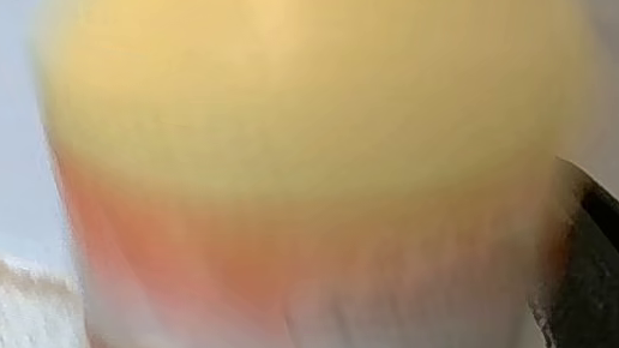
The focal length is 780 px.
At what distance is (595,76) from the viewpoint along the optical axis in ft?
0.663

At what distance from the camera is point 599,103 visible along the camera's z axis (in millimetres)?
206

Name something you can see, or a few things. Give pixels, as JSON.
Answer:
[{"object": "yellow-topped detergent bottle", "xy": [313, 136]}]

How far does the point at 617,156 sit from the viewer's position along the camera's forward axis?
0.693 ft

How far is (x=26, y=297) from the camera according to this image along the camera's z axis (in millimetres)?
290

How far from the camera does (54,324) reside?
0.940 feet
